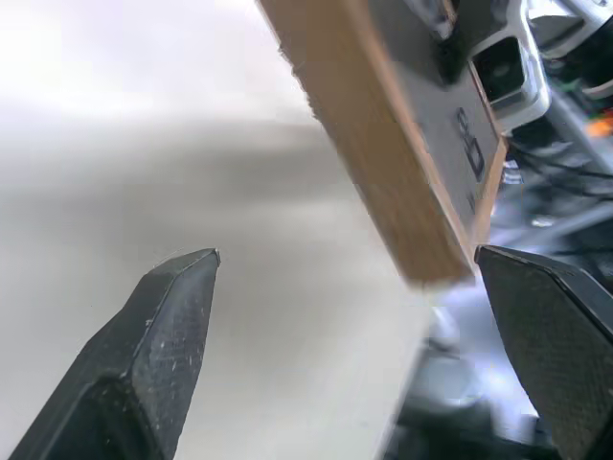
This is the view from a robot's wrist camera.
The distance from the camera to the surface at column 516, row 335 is 8 cm.
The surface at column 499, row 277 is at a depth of 9 cm.
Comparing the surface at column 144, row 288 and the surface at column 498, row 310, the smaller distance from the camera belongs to the surface at column 144, row 288.
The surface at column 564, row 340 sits 7 cm from the camera.
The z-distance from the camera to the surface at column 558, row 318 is 7 cm.
